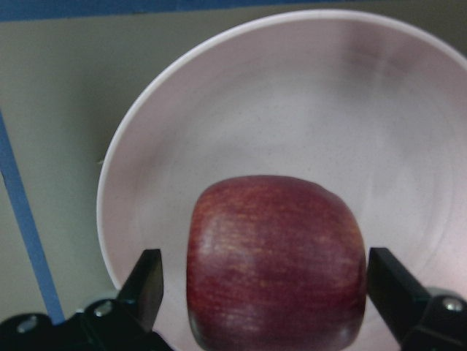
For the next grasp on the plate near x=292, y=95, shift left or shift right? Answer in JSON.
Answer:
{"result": "right"}
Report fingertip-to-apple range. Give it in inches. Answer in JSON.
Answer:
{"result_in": 1.9}
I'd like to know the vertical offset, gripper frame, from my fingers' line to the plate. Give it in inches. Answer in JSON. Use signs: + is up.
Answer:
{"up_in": 2.9}
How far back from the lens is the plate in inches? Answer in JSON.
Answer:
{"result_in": 6.2}
